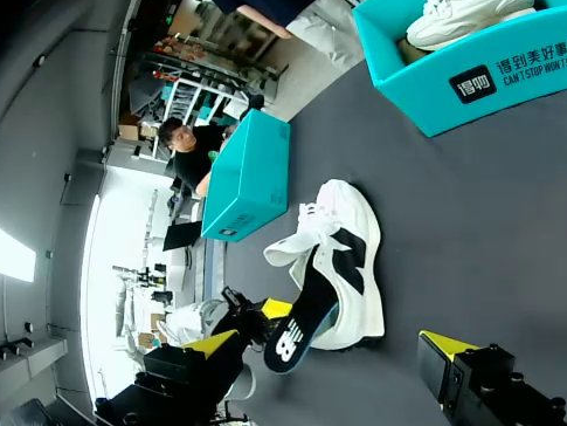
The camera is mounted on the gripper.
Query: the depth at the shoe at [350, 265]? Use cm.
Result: 33.4 cm
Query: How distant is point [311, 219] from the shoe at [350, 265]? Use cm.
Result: 9.9 cm
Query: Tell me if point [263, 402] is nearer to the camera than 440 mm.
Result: No
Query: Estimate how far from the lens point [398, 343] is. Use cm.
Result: 29.2 cm
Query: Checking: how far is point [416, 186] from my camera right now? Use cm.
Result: 33.2 cm
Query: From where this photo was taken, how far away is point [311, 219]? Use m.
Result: 0.393 m
